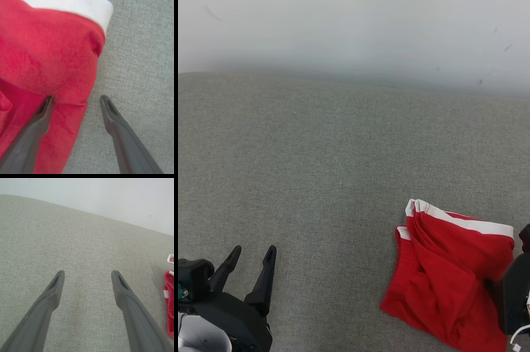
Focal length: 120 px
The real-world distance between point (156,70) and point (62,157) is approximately 11 centimetres.
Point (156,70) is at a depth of 10 centimetres.
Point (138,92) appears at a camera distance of 10 centimetres.
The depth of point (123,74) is 10 centimetres.
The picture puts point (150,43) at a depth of 10 centimetres.
